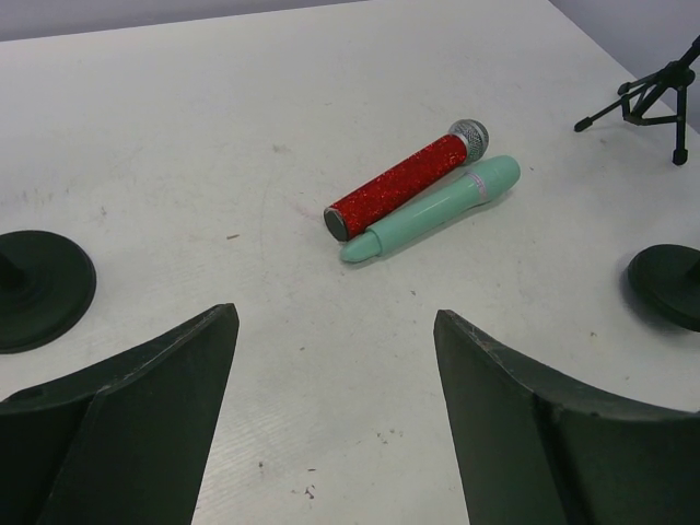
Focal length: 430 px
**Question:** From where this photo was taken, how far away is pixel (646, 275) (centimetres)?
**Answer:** 44.7

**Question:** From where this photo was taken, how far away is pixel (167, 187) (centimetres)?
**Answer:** 43.7

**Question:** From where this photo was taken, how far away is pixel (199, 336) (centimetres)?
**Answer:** 11.6

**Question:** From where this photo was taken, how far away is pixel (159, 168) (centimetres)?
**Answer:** 44.7

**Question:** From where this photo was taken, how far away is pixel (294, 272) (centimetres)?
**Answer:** 41.3

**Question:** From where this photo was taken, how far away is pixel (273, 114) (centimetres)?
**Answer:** 51.5

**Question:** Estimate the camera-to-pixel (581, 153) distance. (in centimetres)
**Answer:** 57.7

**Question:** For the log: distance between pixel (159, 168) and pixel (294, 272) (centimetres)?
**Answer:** 18.5

